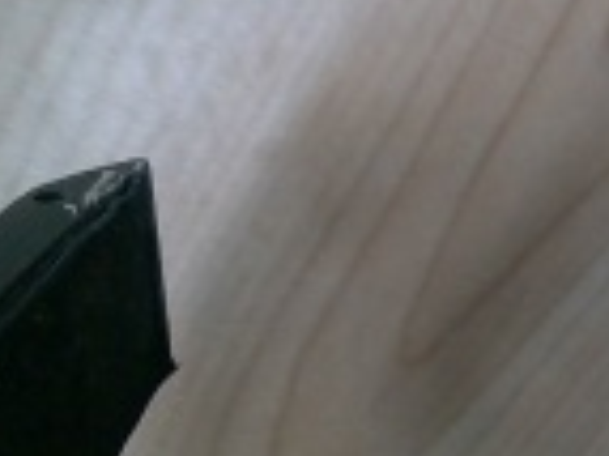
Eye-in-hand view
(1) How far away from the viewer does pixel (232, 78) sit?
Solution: About 123 mm
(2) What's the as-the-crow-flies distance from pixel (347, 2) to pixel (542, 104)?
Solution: About 28 mm
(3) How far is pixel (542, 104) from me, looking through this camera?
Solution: About 114 mm
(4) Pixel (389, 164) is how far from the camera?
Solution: About 121 mm
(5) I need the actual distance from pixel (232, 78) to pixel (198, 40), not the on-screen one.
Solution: About 6 mm
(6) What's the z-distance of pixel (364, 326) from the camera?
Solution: About 130 mm
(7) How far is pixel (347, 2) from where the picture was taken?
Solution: About 116 mm
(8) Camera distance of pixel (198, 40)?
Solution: About 123 mm
